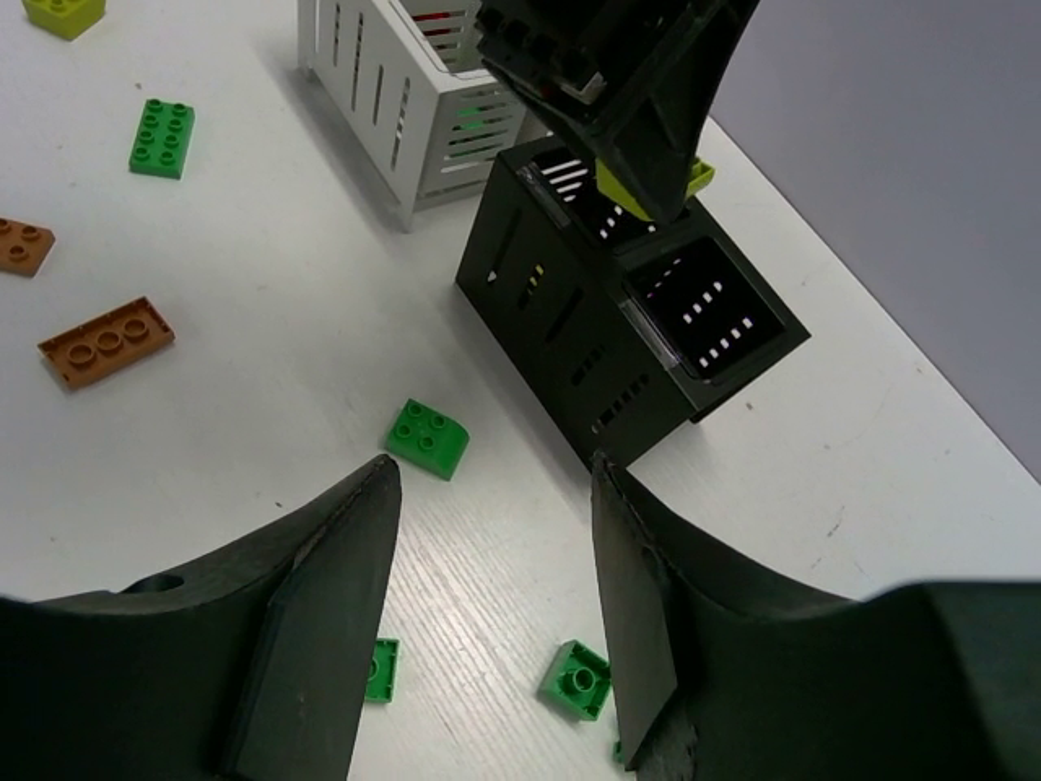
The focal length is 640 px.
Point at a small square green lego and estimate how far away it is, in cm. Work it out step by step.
Position in the image: (425, 435)
Opposite edges: (395, 423), (461, 456)
Size in pixels = √((461 − 395)² + (456 − 423)²) = 74 px
True size ≈ 4.7 cm
Depth = focal length × true size ÷ size in pixels = 640 × 4.7 ÷ 74 = 40.6 cm
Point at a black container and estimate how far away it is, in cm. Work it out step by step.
Position in the image: (635, 324)
Opposite edges: (511, 150), (707, 412)
Size in pixels = √((707 − 511)² + (412 − 150)²) = 327 px
True size ≈ 18.8 cm
Depth = focal length × true size ÷ size in pixels = 640 × 18.8 ÷ 327 = 36.8 cm
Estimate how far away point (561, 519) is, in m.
0.422
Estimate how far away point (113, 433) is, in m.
0.364
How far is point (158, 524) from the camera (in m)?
0.351
